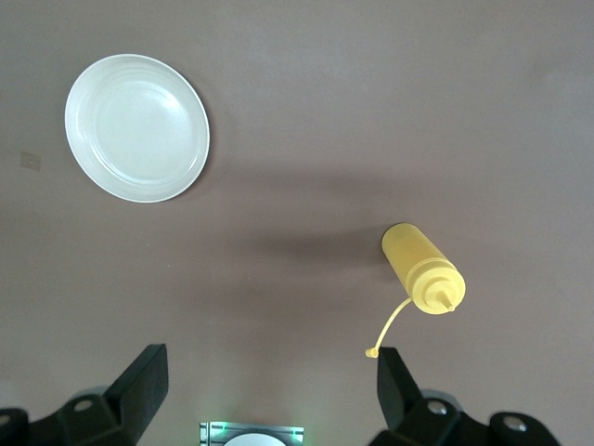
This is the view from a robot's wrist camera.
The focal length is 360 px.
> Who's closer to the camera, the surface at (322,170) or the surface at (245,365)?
the surface at (322,170)
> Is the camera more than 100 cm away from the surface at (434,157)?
no
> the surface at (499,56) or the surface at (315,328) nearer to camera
the surface at (499,56)
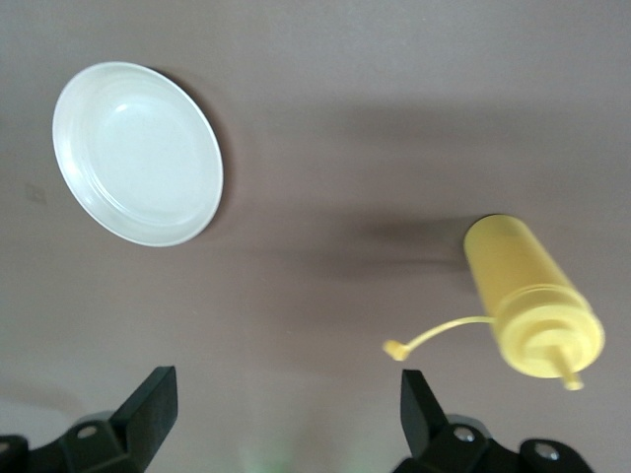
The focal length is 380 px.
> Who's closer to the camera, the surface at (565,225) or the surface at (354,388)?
the surface at (565,225)
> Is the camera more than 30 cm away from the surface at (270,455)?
yes
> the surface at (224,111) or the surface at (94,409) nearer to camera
the surface at (224,111)
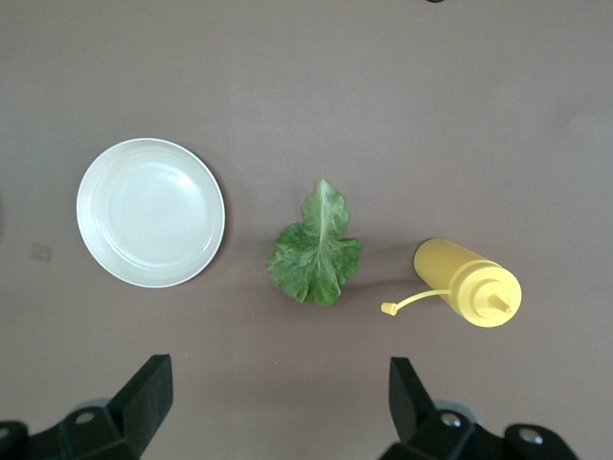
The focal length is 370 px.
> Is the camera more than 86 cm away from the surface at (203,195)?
no
